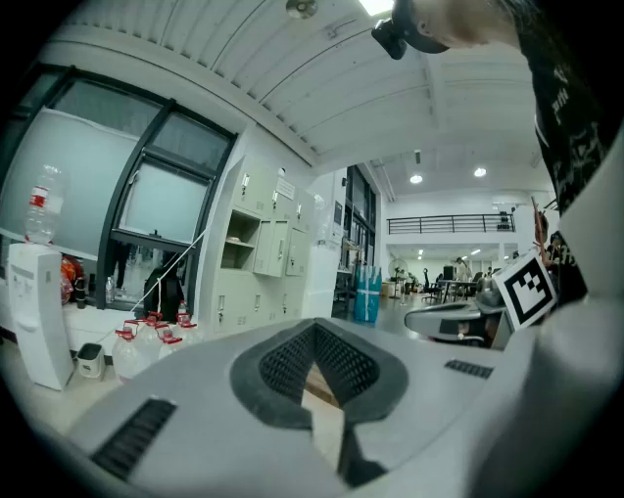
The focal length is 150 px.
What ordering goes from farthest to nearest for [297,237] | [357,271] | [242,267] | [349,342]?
[357,271] > [297,237] > [242,267] > [349,342]

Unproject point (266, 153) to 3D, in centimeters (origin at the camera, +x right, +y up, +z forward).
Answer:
(-57.5, 122.5, 164.3)

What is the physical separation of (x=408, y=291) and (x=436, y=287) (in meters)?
1.03

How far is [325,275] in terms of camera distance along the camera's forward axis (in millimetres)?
1735

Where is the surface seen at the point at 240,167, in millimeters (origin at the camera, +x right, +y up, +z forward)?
(-550, 626, 987)

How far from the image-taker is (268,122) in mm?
1523

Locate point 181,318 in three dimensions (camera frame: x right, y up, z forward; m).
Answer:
(-1.022, -0.550, 0.876)

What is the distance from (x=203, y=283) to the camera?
1032 mm

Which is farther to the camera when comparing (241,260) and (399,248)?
(399,248)

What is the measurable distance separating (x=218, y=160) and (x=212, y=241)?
1.17 m

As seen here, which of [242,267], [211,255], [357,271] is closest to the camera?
[211,255]

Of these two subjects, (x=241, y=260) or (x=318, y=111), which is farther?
(x=318, y=111)

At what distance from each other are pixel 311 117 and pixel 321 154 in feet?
2.30

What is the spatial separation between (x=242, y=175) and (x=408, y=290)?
6.01 metres

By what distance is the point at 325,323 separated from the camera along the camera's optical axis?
10.0 centimetres

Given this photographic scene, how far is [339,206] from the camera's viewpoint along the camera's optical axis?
119.46 inches

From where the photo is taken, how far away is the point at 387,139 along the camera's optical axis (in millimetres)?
1527

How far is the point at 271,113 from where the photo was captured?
1.49 meters

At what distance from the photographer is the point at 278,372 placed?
0.07m

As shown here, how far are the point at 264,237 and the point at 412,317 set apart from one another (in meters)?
1.08

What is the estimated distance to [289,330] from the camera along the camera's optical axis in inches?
3.54

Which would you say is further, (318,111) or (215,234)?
(318,111)

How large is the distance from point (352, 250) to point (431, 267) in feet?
12.48
